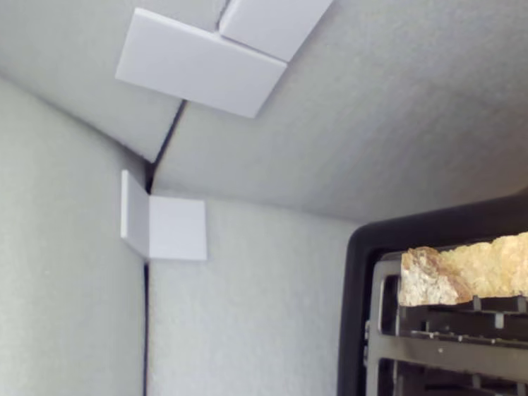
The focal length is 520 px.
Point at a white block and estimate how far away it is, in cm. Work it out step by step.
Location: (181, 61)
Edges: (125, 42), (272, 89)
Size in the image = sqrt((272 - 125)**2 + (89 - 42)**2) = 154 px
Actual size ~ 11.8 cm
Distance = focal length * actual size / size in the image = 520 * 11.8 / 154 = 39.8 cm
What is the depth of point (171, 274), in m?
0.531
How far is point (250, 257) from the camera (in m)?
0.585
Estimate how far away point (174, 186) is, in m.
0.575
